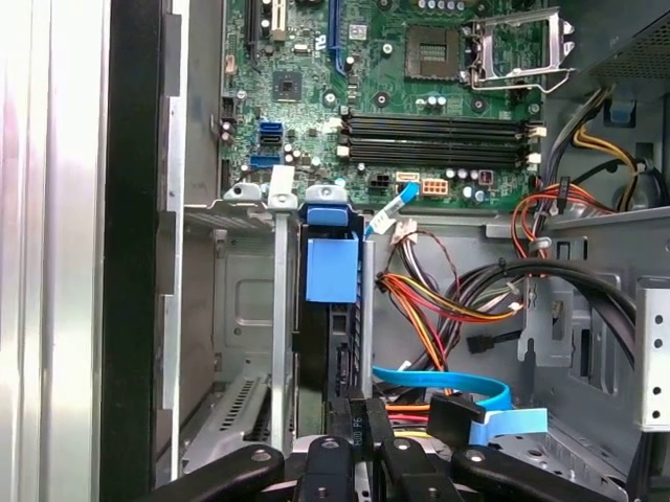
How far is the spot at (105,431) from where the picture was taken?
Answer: Around 15.4 cm
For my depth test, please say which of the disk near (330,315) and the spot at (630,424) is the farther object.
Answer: The spot at (630,424)
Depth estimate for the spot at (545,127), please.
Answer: Around 30.7 cm
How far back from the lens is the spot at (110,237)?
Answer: Around 15.4 cm
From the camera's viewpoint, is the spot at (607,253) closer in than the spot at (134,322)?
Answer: No
